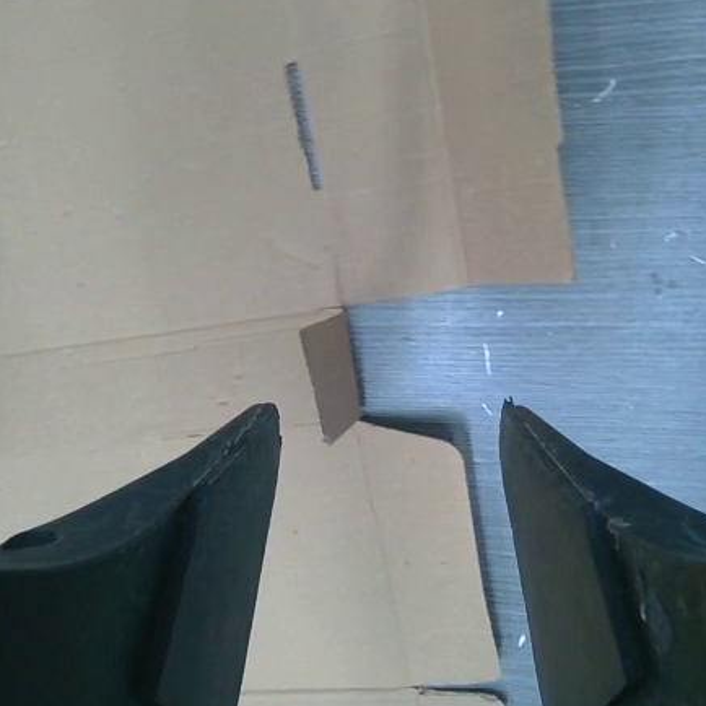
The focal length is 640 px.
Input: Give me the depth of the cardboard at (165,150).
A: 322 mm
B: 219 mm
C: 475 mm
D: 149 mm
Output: A
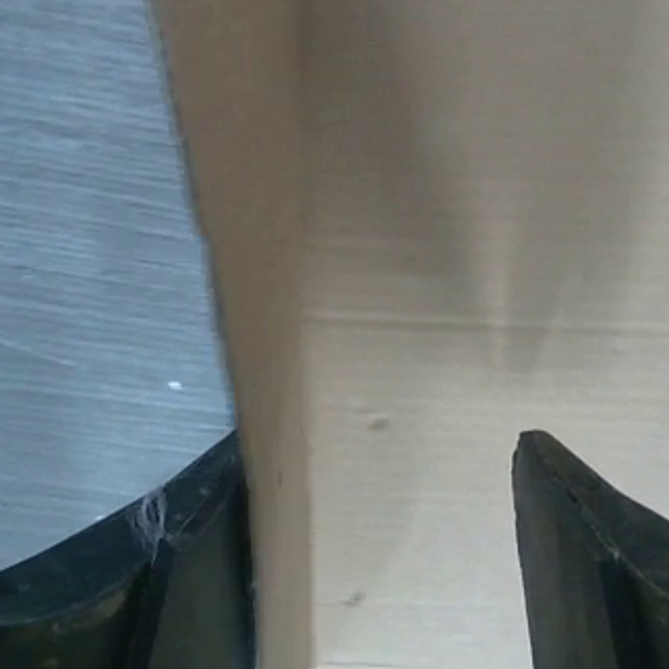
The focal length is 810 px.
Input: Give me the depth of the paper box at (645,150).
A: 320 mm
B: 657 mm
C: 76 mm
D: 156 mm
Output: D
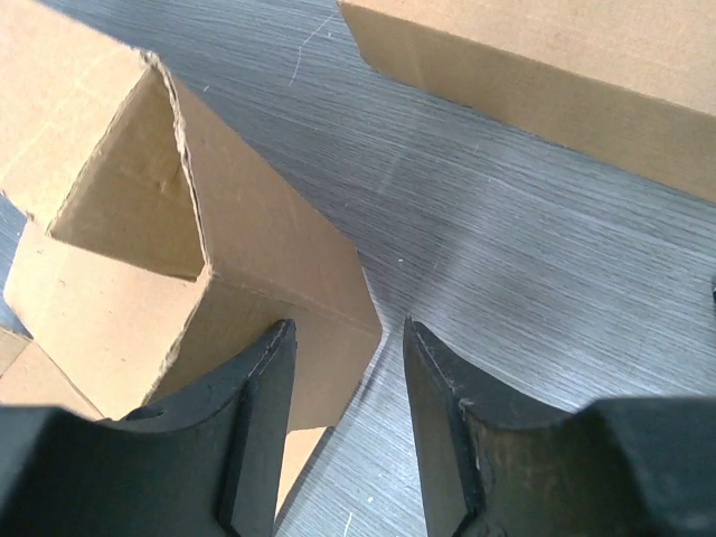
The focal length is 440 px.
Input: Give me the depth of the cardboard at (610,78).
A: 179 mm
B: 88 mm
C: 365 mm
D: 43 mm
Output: A
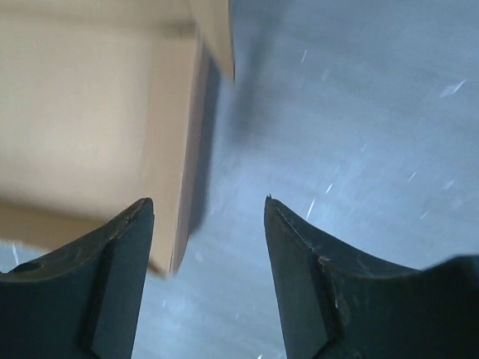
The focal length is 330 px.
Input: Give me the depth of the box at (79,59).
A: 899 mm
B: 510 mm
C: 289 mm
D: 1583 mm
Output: C
